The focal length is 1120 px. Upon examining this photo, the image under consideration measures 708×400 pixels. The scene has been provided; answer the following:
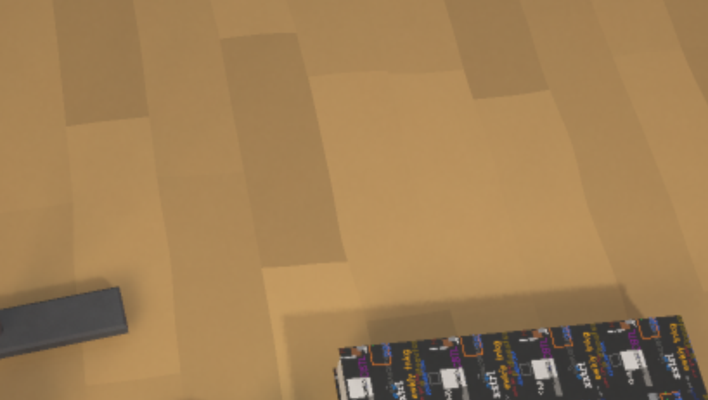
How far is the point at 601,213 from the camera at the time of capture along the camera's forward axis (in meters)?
0.796

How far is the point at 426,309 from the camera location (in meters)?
0.740

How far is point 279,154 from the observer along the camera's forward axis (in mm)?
788

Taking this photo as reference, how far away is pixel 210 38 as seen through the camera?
32.81 inches

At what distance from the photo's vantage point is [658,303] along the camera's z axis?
0.764 metres

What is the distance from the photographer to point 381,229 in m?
0.767
